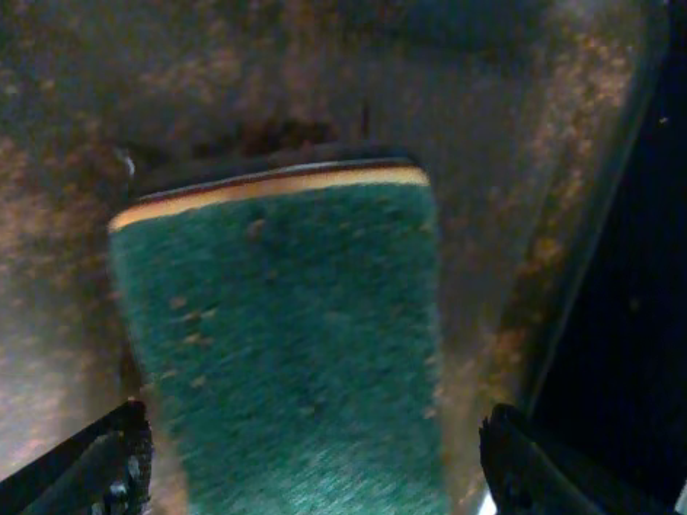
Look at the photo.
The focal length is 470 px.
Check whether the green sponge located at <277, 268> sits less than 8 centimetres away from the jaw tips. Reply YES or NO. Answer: YES
